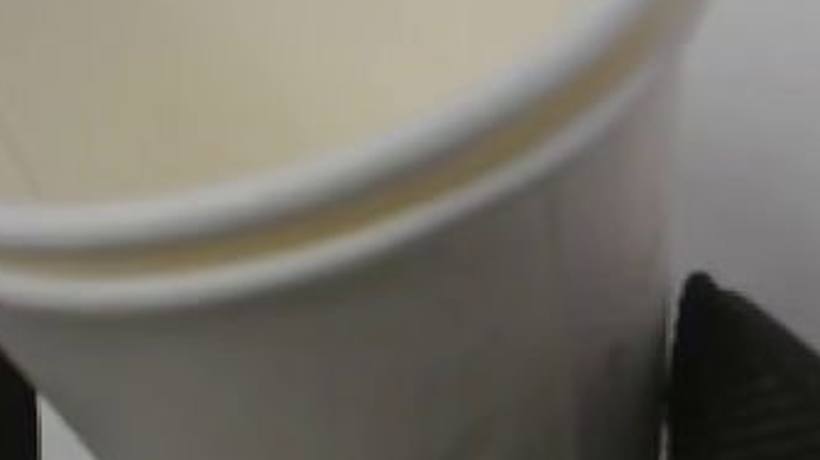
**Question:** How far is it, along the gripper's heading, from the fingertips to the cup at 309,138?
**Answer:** The cup at 309,138 is 2.6 centimeters ahead.

